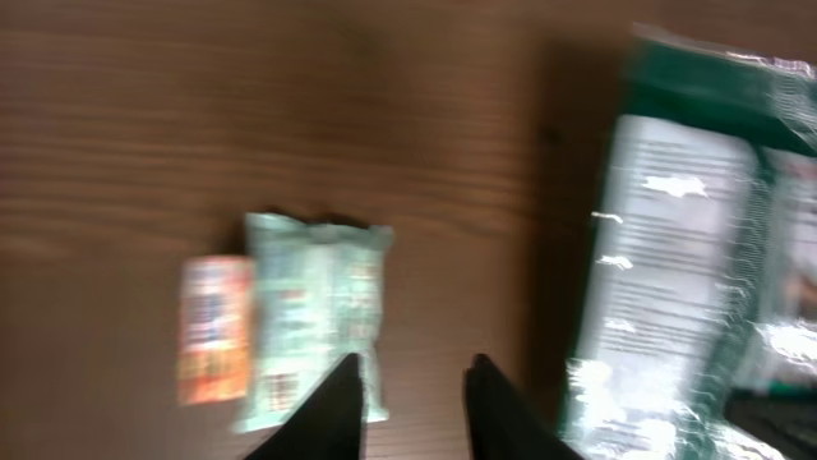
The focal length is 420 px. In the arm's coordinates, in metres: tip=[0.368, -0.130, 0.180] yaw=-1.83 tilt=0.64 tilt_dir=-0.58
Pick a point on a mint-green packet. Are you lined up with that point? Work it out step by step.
Mint-green packet: at (693, 231)
Spot straight below the gripper: (347, 324)
Offset right in the picture ≈ 0.170 m
Offset up in the picture ≈ 0.052 m
Picture right, in the arm's axes = (cos(yaw), sin(yaw)) = (cos(-1.83), sin(-1.83)) = (-0.256, -0.967)
Picture up, in the arm's axes = (-sin(yaw), cos(yaw)) = (0.967, -0.256)
Move = offset right × picture right + offset up × picture up = 0.170 × (-0.256, -0.967) + 0.052 × (0.967, -0.256) = (0.007, -0.178) m
Target = tip + move = (0.368, -0.130) + (0.007, -0.178) = (0.375, -0.308) m
Length of the move = √(0.007² + (-0.178)²) = 0.178 m
Lined up (within 0.02 m)? 0.178 ≥ 0.02, so no
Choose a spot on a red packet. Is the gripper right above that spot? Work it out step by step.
Red packet: at (217, 281)
Spot straight below the gripper: (347, 324)
Offset right in the picture ≈ -0.071 m
Offset up in the picture ≈ 0.025 m
Picture right, in the arm's axes = (cos(yaw), sin(yaw)) = (cos(-1.83), sin(-1.83)) = (-0.256, -0.967)
Picture up, in the arm's axes = (-sin(yaw), cos(yaw)) = (0.967, -0.256)
Move = offset right × picture right + offset up × picture up = -0.071 × (-0.256, -0.967) + 0.025 × (0.967, -0.256) = (0.042, 0.062) m
Target = tip + move = (0.368, -0.130) + (0.042, 0.062) = (0.410, -0.068) m
Length of the move = √(0.042² + 0.062²) = 0.075 m
Lined up (within 0.02 m)? 0.075 ≥ 0.02, so no
